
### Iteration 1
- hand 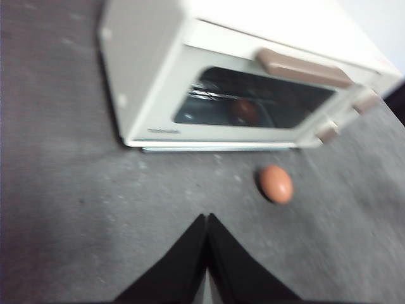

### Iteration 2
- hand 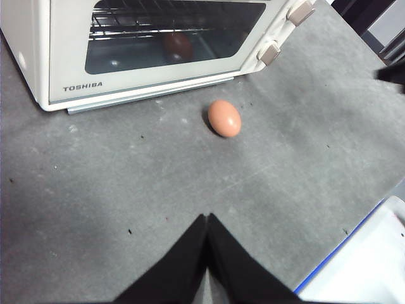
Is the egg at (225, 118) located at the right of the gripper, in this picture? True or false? True.
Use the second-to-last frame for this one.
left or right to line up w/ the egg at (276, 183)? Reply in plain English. To grasp the egg at (276, 183), the jaws have to slide right.
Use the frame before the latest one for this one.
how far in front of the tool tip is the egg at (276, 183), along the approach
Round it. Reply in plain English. Depth-wise, along the approach, the egg at (276, 183) lies in front of the fingers by 27cm.
